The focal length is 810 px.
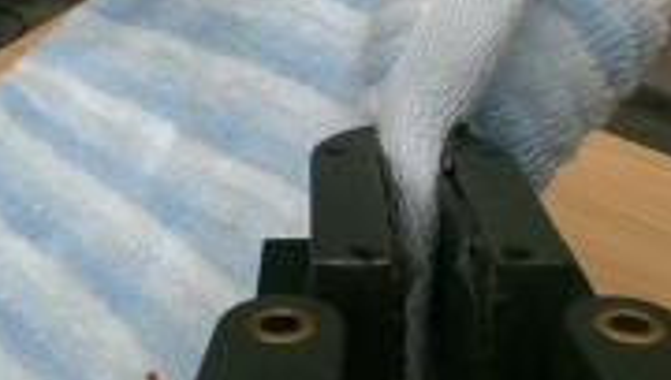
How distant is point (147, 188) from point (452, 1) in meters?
0.077

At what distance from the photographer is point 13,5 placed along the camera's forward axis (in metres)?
1.686

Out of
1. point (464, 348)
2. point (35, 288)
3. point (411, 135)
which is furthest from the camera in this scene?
point (35, 288)

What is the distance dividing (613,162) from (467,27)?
1.195ft

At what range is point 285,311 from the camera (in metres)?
0.073

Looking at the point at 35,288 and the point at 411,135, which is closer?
the point at 411,135

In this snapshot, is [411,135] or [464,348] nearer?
[464,348]

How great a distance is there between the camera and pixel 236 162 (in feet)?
0.540

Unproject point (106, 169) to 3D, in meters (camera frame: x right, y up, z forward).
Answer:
(-0.048, 0.004, 0.169)

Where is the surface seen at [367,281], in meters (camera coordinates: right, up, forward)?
(0.003, -0.009, 0.079)

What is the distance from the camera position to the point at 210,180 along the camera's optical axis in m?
0.164

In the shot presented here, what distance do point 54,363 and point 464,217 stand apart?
86 millimetres

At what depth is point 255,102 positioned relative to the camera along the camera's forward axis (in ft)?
0.561

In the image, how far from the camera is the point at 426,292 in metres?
0.095

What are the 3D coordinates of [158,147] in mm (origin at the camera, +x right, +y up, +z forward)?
(-37, 9, 170)

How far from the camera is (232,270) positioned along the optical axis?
146 mm

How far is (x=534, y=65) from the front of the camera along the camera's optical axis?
5.02 inches

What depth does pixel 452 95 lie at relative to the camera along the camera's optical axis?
0.113 metres

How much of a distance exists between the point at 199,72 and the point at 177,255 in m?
0.046

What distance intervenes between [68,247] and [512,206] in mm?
103

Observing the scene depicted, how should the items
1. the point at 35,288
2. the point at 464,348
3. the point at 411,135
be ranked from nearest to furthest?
the point at 464,348 → the point at 411,135 → the point at 35,288

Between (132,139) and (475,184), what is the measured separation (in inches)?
3.96

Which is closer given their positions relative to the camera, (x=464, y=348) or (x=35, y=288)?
(x=464, y=348)
